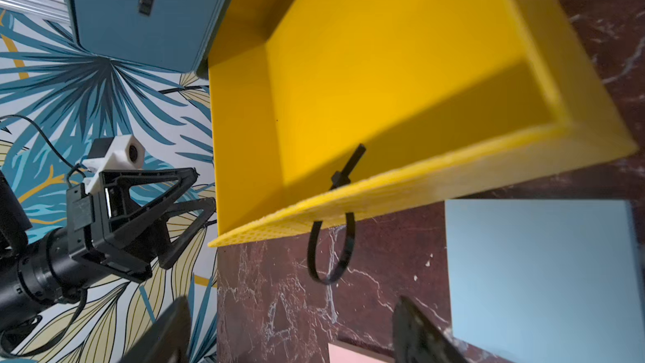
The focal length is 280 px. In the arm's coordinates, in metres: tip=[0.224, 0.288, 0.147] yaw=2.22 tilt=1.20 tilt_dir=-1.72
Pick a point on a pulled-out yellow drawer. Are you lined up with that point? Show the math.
Pulled-out yellow drawer: pixel (396, 38)
Spot straight below the gripper: (490, 283)
Gap right in the image: about -0.001 m
Gap up in the image: about 0.128 m
Image right, in the arm's axes = (cos(yaw), sin(yaw)) = (cos(2.22), sin(2.22)) = (-0.605, 0.797)
Image up, in the arm's axes = (-sin(yaw), cos(yaw)) = (-0.797, -0.605)
Move = gap right * image right + gap up * image up = -0.001 * (-0.605, 0.797) + 0.128 * (-0.797, -0.605) = (-0.101, -0.078) m
Target = tip + move = (0.224, 0.288) + (-0.101, -0.078) = (0.123, 0.210) m
Length of the move = sqrt((-0.101)^2 + (-0.078)^2) = 0.128 m
Lined up (within 0.02 m)? 0.128 >= 0.02, so no
